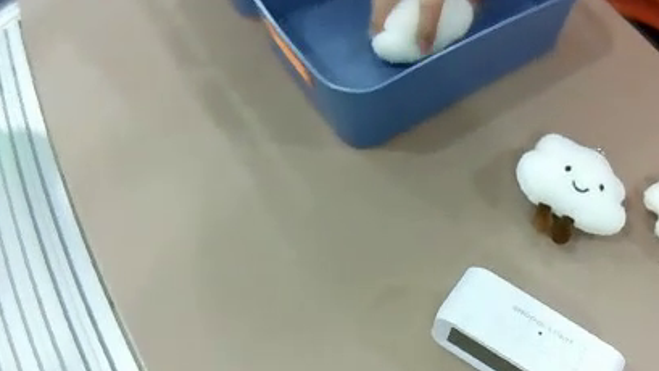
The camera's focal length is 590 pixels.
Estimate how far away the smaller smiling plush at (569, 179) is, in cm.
49.4
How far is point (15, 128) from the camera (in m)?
0.705
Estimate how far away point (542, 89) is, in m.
0.552
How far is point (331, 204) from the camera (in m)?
0.502
